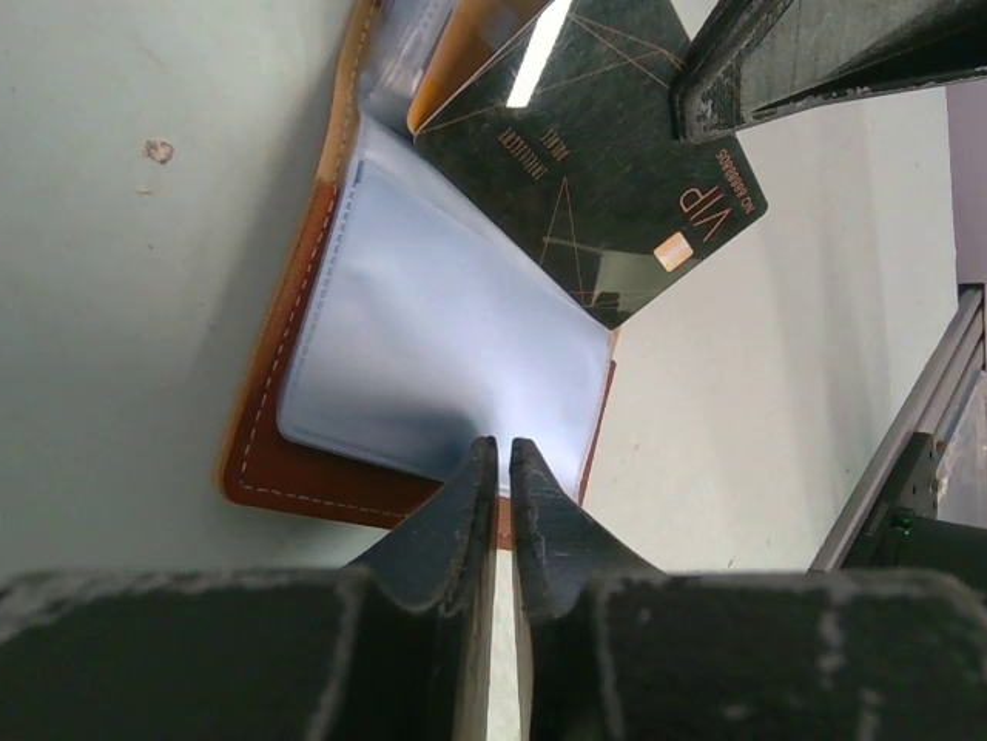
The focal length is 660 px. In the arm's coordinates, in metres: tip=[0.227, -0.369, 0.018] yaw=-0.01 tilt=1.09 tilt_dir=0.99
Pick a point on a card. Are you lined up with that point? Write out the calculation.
Card: pixel (622, 201)
Where the gripper would land if lowered vertically: (467, 446)
Error right in the image ≈ 0.024 m
Error up in the image ≈ 0.056 m
Image right, in the arm's axes = (cos(yaw), sin(yaw)) = (cos(-0.01), sin(-0.01)) = (1.000, -0.010)
Image up, in the arm's axes = (-sin(yaw), cos(yaw)) = (0.010, 1.000)
Move = error right × image right + error up × image up = 0.024 × (1.000, -0.010) + 0.056 × (0.010, 1.000) = (0.025, 0.056) m
New position = tip + move = (0.227, -0.369) + (0.025, 0.056) = (0.252, -0.313) m
Length of the move = √(0.025² + 0.056²) = 0.061 m
Lined up (within 0.02 m)? 0.061 ≥ 0.02, so no
